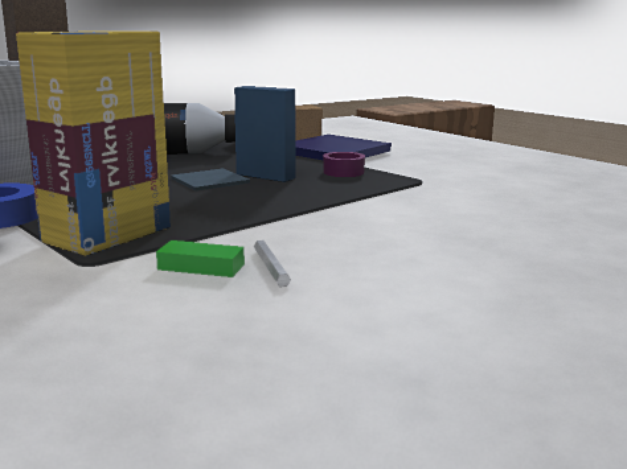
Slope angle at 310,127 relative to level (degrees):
90
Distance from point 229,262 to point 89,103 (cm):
12.4
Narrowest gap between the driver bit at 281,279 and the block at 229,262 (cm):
1.0
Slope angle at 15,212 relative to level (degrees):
90
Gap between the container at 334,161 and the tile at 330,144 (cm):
2.1
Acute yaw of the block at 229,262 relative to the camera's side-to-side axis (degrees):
12
